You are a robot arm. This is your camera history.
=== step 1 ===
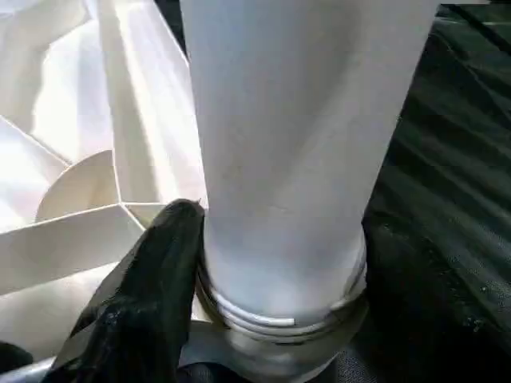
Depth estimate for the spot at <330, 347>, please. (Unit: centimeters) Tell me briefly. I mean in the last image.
Roughly 8.5 cm from the viewpoint.
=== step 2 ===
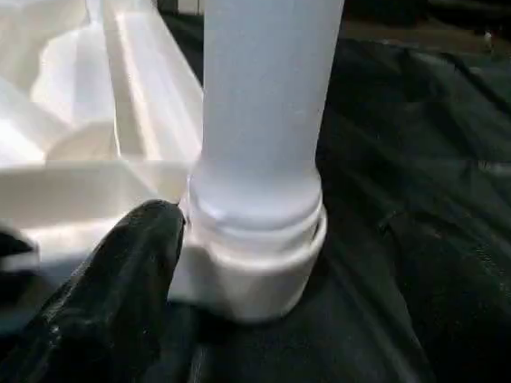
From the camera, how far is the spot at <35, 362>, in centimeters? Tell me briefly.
5.1 cm, roughly.
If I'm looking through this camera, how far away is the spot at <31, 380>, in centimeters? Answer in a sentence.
The depth is 5.0 cm.
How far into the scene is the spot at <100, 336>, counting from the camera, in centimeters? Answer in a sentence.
I'd estimate 5.6 cm.
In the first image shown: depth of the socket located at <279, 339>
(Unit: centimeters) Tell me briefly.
About 8.1 cm.
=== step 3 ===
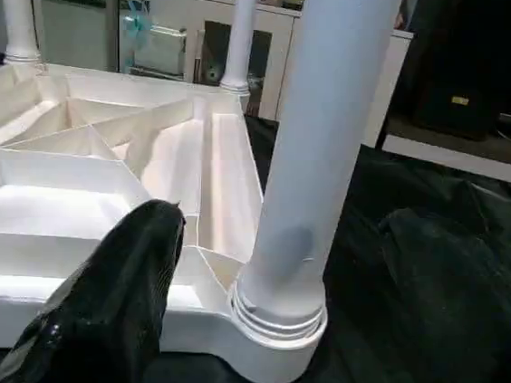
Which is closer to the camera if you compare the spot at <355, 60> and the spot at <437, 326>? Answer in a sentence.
The spot at <437, 326> is closest.
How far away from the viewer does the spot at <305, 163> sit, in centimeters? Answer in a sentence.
I'd estimate 16.3 cm.
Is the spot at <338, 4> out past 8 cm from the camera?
Yes
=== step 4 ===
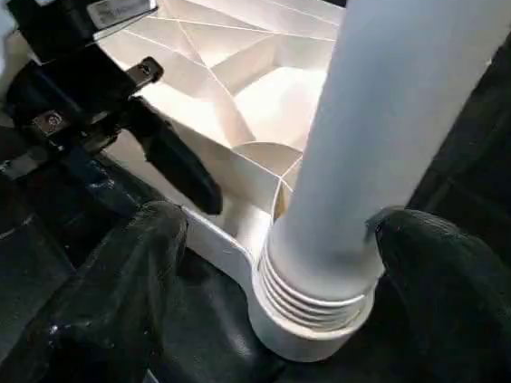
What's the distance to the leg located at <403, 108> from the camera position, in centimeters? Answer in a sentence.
The camera is 8.8 cm from the leg located at <403, 108>.
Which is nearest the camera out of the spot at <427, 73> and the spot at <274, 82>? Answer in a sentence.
The spot at <427, 73> is nearer.
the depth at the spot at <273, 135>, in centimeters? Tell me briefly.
About 27.9 cm.
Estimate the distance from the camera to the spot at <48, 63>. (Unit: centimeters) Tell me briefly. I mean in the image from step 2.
Depth: 30.8 cm.
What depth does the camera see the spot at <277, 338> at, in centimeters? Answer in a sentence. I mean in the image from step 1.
It's about 8.1 cm away.
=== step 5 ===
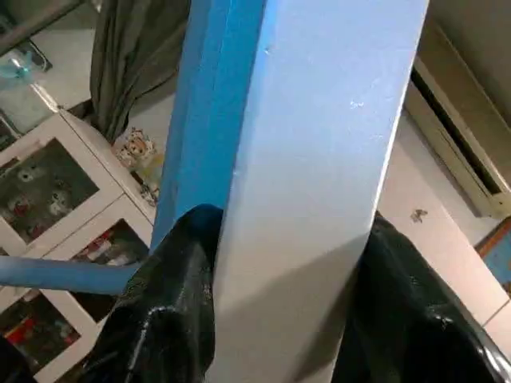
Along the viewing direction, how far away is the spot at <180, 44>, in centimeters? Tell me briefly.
126.4 cm or so.
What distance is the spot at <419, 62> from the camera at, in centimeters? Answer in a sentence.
The camera is 128.7 cm from the spot at <419, 62>.
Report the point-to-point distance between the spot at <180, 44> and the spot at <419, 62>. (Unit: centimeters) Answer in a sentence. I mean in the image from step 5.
It comes to 98.3 cm.
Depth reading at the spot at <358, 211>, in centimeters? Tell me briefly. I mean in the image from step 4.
About 11.0 cm.
